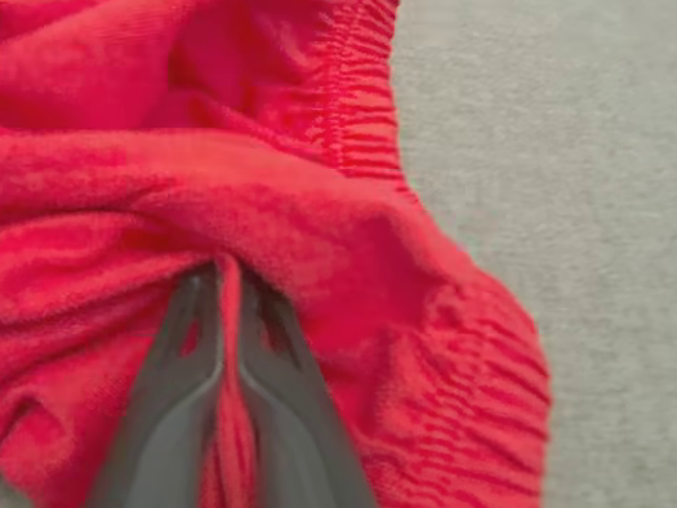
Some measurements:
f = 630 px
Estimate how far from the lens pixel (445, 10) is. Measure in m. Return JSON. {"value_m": 0.233}
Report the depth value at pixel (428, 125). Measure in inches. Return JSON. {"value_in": 7.2}
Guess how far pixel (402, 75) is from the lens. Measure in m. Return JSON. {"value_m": 0.196}
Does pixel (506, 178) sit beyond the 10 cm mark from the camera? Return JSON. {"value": true}
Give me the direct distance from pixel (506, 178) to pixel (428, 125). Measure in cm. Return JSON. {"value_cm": 2.5}
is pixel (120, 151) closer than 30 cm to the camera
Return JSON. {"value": true}
